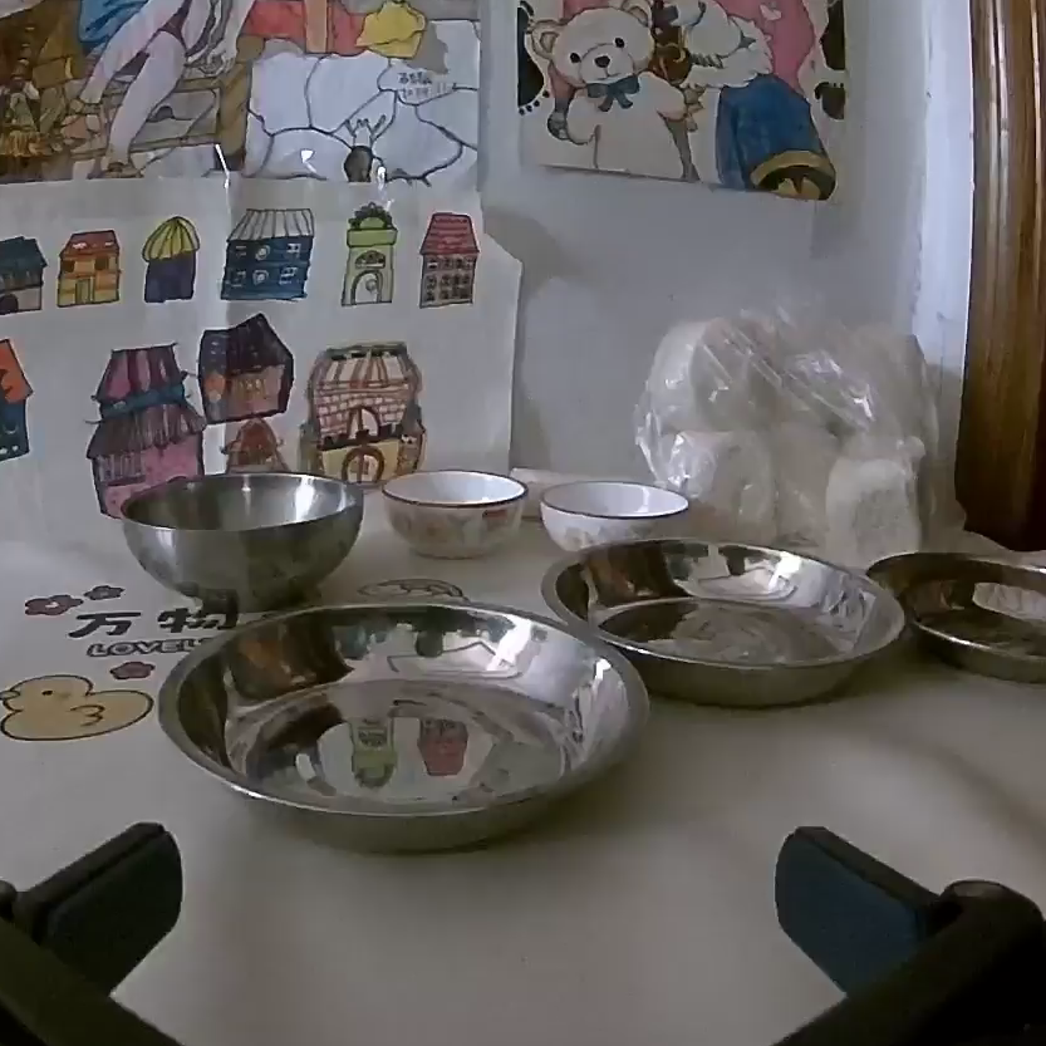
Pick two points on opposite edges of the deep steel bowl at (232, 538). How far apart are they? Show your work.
True size ≈ 11.1 cm
Edges: (127, 541), (354, 541)
Size in the image = 354 − 127 = 227 px
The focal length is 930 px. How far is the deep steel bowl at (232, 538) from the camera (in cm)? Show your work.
Distance = focal length × true size / size in the image = 930 × 11.1 / 227 = 45.5 cm
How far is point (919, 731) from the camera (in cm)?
34.4
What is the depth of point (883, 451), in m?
0.500
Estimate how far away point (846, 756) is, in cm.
32.7
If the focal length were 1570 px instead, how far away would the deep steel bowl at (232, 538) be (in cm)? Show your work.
Distance = focal length × true size / size in the image = 1570 × 11.1 / 227 = 76.8 cm
